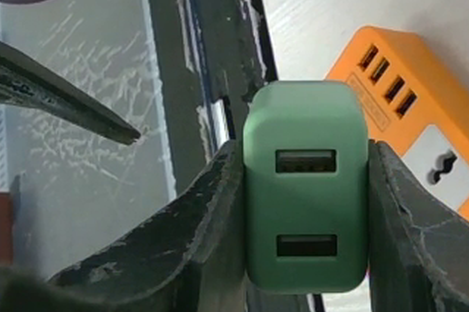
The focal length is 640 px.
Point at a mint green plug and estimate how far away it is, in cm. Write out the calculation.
Location: (307, 136)
Endpoints: (305, 82), (305, 292)
Span in pixels = 292 - 82 = 210 px
Actual span ≈ 4.4 cm
Depth = focal length × actual span / span in pixels = 640 × 4.4 / 210 = 13.4 cm
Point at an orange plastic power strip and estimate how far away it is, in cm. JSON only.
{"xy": [428, 119], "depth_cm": 26.1}
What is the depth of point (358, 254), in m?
0.131
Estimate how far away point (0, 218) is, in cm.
68.0
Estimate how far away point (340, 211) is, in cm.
12.9
